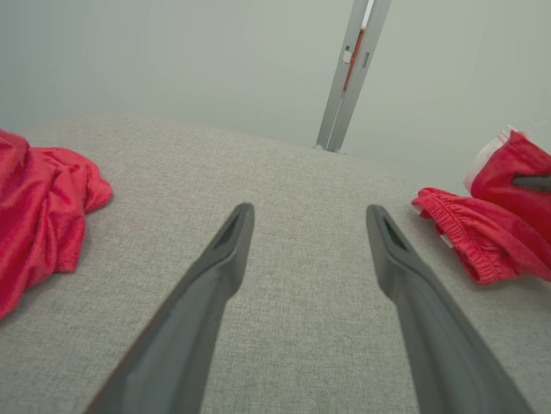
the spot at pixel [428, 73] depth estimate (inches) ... 26.2
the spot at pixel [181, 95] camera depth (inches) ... 28.8
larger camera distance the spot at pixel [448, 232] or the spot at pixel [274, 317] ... spot at pixel [448, 232]
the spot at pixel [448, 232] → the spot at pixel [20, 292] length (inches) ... 13.3
